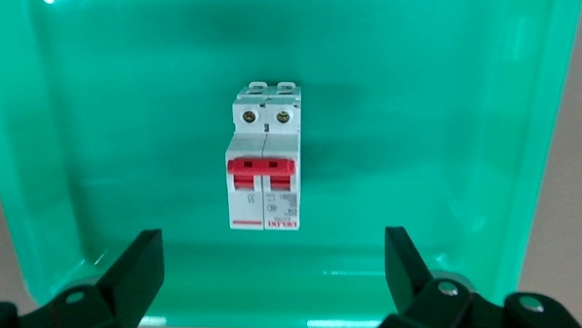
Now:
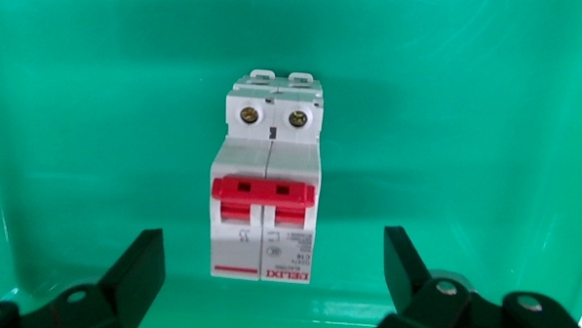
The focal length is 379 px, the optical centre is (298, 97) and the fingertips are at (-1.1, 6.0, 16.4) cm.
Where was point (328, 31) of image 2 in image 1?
[305, 49]
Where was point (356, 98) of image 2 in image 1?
[329, 97]
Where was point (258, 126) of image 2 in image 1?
[256, 123]
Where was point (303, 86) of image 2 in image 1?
[287, 92]
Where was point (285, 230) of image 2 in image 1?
[278, 192]
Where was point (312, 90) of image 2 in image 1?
[293, 95]
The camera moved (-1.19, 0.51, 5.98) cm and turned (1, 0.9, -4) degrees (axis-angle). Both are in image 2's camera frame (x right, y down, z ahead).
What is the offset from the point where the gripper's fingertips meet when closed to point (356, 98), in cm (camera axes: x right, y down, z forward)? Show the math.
Match in image 1: (329, 97)
Lens distortion: small
Corrected for the turn = (329, 97) rotated by (-1, -0.9, 4) degrees = (323, 106)
Shift in x = 323 - 356 = -33 px
Pixels from centre = 323 - 298 = 25 px
Depth = (focal length · move right - pixels from centre · move ahead) / shift = (379 · (-1.19) - 25 · 5.98) / (-33) = (-451.01 - 149.5) / (-33) = -600.51 / (-33) = 18.2 cm
Right of the camera = (x - centre x) · depth / focal length = (356 - 298) · 18.2 / 379 = 2.8 cm
Down from the camera = (y - centre y) · depth / focal length = (98 - 97) · 18.2 / 379 = 0.0 cm
From the fingertips = (right, down, depth) - fingertips = (2.8, 0.0, 18.2) - (-1.1, 6.0, 16.4) = (3.9, -6.0, 1.8) cm
Between the fingers? no
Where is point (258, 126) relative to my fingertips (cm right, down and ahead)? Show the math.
Match in image 1: (256, 123)
Lens distortion: small
Corrected for the turn = (256, 123) rotated by (-1, -0.9, 4) degrees = (248, 126)
Shift in x = 248 - 258 = -10 px
Pixels from centre = 248 - 298 = -50 px
Depth = (focal length · move right - pixels from centre · move ahead) / shift = (379 · (-1.19) - (-50) · 5.98) / (-10) = (-451.01 - (-299)) / (-10) = -152.01 / (-10) = 15.2 cm
Right of the camera = (x - centre x) · depth / focal length = (258 - 298) · 15.2 / 379 = -1.6 cm
Down from the camera = (y - centre y) · depth / focal length = (126 - 97) · 15.2 / 379 = 1.2 cm
From the fingertips = (right, down, depth) - fingertips = (-1.6, 1.2, 15.2) - (-1.1, 6.0, 16.4) = (-0.5, -4.8, -1.2) cm
Between the fingers? no
